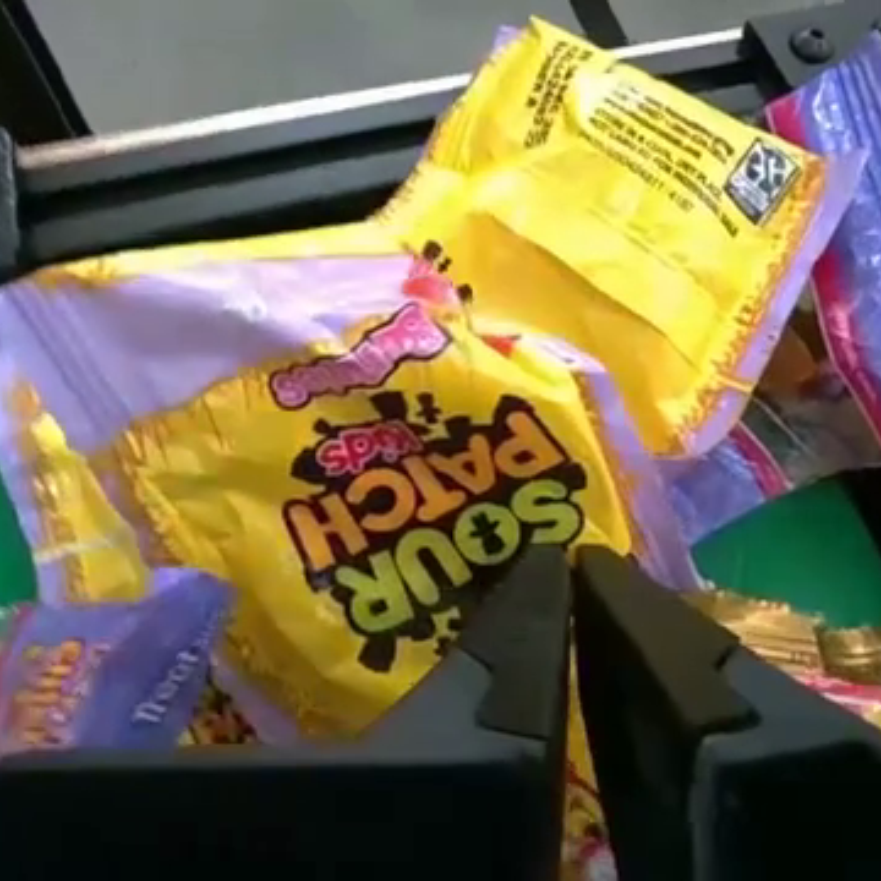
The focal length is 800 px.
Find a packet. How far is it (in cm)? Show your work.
Pixel: (625, 219)
Edges: (432, 142), (784, 319)
Apparent size = √((784 - 432)² + (319 - 142)²) = 394 px
Real size ≈ 6.6 cm
Depth = focal length · real size / apparent size = 800 · 6.6 / 394 = 13.4 cm
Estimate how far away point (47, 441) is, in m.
0.12
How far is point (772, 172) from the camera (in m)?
0.13
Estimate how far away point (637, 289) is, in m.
0.13
